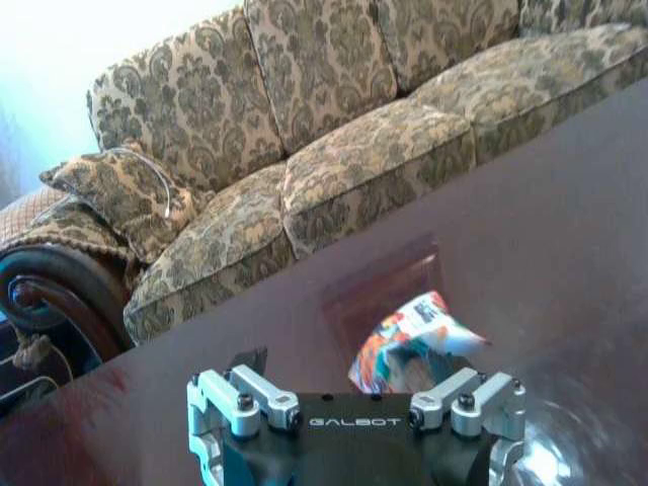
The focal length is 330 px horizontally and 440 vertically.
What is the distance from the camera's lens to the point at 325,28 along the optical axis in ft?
4.387

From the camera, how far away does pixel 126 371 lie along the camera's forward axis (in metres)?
0.536

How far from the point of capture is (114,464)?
376mm

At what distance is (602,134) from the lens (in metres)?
0.459

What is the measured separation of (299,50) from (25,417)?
121.4 cm

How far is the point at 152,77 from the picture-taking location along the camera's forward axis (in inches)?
52.97

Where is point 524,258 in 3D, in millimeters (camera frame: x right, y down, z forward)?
(211, 8, 345)

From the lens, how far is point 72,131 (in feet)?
5.327

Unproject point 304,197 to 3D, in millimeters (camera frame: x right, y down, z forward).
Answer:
(-60, -107, 919)

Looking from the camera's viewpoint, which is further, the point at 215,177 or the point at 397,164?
the point at 215,177

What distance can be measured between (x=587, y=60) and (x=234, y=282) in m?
1.057

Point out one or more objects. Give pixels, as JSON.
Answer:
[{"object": "wrapper", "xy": [414, 339]}]

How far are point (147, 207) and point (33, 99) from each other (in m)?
1.032

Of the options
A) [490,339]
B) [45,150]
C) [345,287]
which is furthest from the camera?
[45,150]

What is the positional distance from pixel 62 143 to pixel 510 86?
1.978 meters

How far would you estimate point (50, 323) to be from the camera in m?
0.989

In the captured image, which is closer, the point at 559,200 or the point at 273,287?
the point at 559,200

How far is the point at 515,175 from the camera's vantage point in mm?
479
